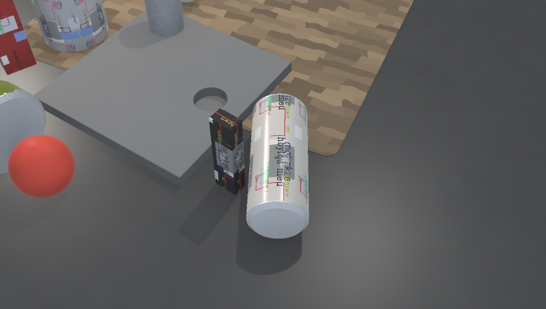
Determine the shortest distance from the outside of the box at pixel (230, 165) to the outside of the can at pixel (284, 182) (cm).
0.5 cm.
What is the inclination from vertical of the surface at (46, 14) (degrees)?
0°.
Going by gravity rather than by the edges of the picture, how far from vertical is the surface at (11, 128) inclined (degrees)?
0°.
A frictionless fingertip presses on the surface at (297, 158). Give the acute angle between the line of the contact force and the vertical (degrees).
39°.
